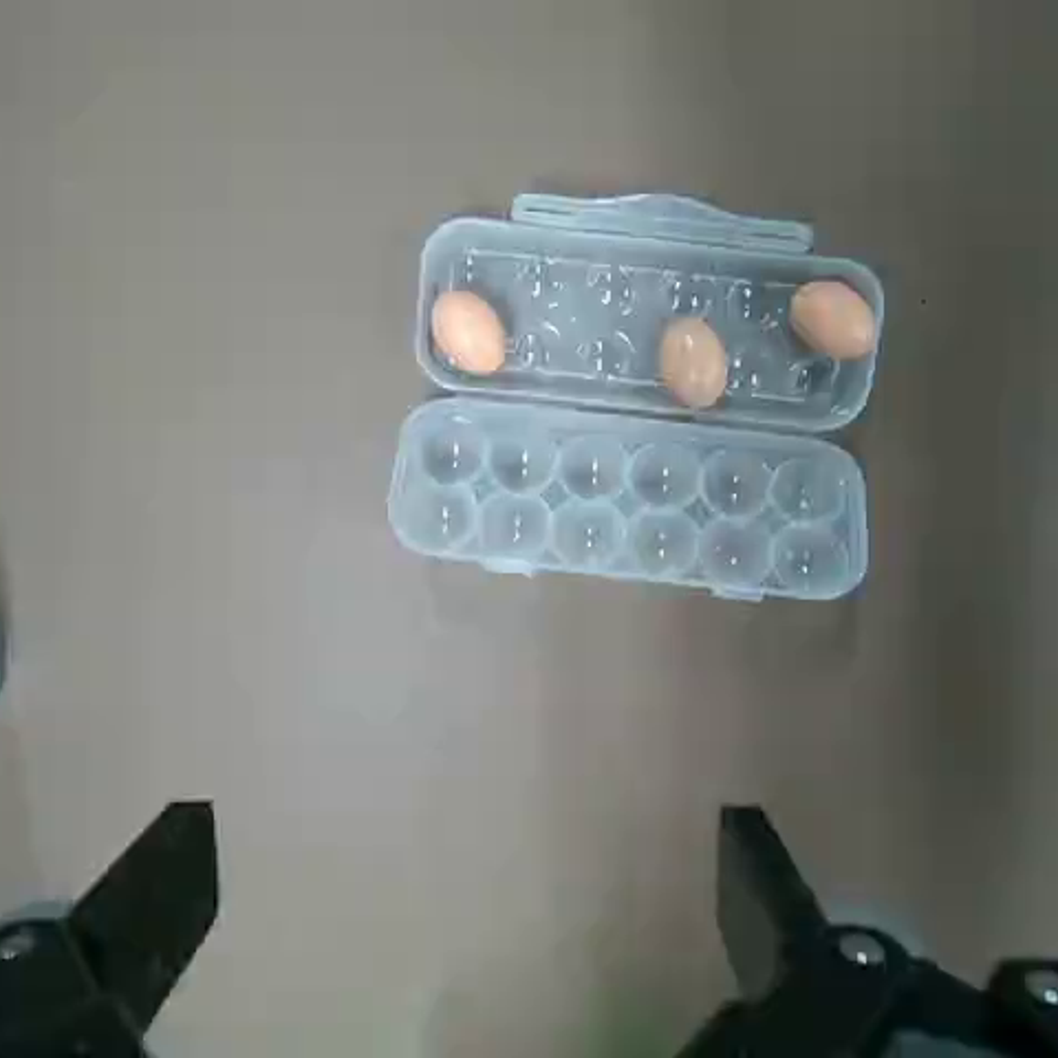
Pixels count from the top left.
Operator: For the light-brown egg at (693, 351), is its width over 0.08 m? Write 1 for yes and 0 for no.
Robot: 0
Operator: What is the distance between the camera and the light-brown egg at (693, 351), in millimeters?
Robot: about 545 mm
